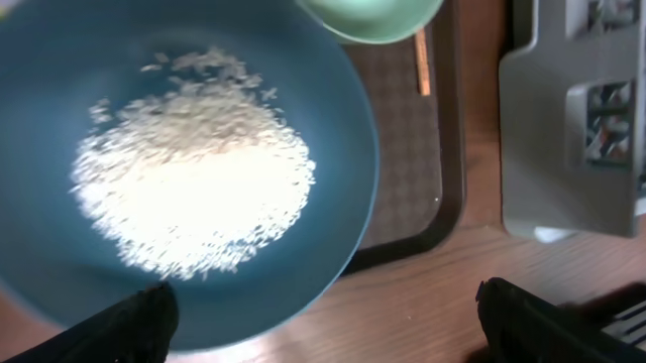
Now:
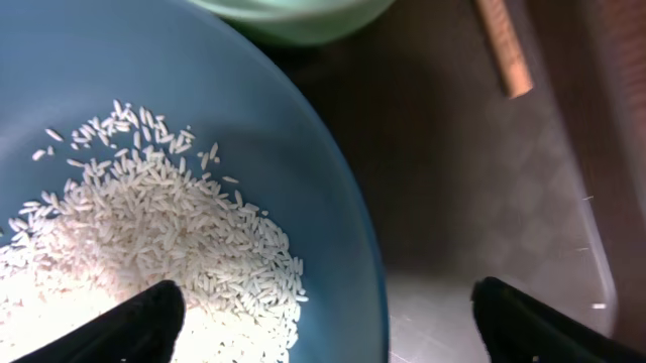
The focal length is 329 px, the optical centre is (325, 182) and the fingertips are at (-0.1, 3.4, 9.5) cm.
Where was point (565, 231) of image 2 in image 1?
[429, 163]
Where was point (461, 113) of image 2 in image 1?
[398, 97]
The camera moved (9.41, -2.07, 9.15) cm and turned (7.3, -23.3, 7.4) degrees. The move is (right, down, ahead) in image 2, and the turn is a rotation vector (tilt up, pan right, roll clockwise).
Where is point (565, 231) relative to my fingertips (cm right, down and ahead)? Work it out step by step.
Match in image 1: (429, 163)
Lens distortion: small
With the camera's turn undone = (429, 163) rotated by (-7.3, 23.3, -7.4) degrees = (607, 179)
Shift in y = 179 - 231 = -52 px
Pixels from centre = 179 - 182 = -3 px
Depth = (focal length * move down - pixels from centre * move ahead) / shift = (329 * (-2.07) - (-3) * 9.15) / (-52) = (-681.03 - (-27.45)) / (-52) = -653.58 / (-52) = 12.6 cm
Right of the camera = (x - centre x) * depth / focal length = (565 - 325) * 12.6 / 329 = 9.2 cm
Down from the camera = (y - centre y) * depth / focal length = (231 - 182) * 12.6 / 329 = 1.9 cm
From the fingertips = (right, down, depth) - fingertips = (9.2, 1.9, 12.6) - (-0.1, 3.4, 9.5) = (9.3, -1.5, 3.1) cm
Is that point where the fingertips would close? no
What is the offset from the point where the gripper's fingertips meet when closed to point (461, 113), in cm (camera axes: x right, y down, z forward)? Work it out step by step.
Match in image 1: (398, 97)
Lens distortion: small
With the camera's turn undone = (398, 97) rotated by (-7.3, 23.3, -7.4) degrees = (545, 110)
Shift in x = 545 - 461 = 84 px
Pixels from centre = 545 - 325 = 220 px
Depth = (focal length * move right - pixels from centre * move ahead) / shift = (329 * 9.41 - 220 * 9.15) / 84 = (3095.89 - 2013) / 84 = 1082.89 / 84 = 12.9 cm
Right of the camera = (x - centre x) * depth / focal length = (461 - 325) * 12.9 / 329 = 5.3 cm
Down from the camera = (y - centre y) * depth / focal length = (113 - 182) * 12.9 / 329 = -2.7 cm
From the fingertips = (right, down, depth) - fingertips = (5.3, -2.7, 12.9) - (-0.1, 3.4, 9.5) = (5.4, -6.1, 3.4) cm
Is that point where the fingertips would close? no
